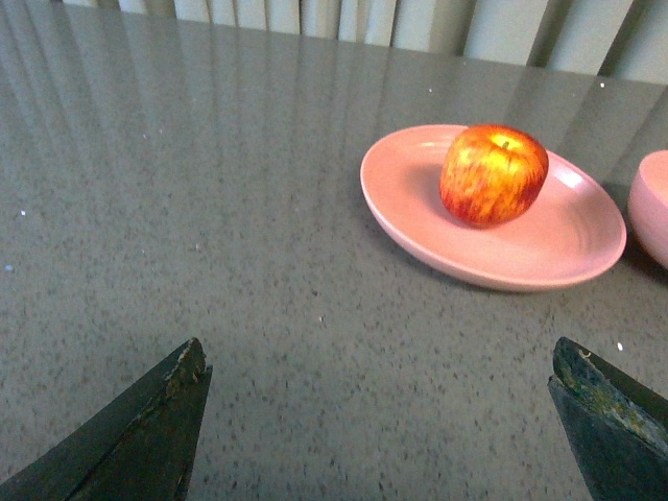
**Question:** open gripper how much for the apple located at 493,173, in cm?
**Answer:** around 6.7cm

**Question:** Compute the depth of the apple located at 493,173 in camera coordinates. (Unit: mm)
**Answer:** around 270mm

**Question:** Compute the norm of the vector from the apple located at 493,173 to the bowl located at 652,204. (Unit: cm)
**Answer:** around 11.3cm

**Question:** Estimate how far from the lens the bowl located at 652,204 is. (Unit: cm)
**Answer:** around 27.7cm

